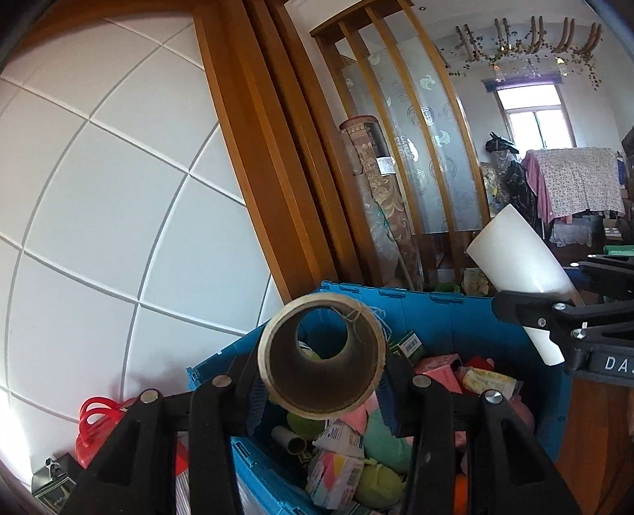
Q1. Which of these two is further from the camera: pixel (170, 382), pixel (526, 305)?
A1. Pixel (170, 382)

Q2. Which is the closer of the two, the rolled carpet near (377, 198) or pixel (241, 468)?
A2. Pixel (241, 468)

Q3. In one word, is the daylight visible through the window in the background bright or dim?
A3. Bright

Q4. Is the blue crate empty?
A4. No, the blue crate contains many assorted items.

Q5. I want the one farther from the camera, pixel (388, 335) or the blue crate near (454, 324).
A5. Pixel (388, 335)

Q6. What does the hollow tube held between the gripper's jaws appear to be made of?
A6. The hollow tube appears to be made of cardboard.

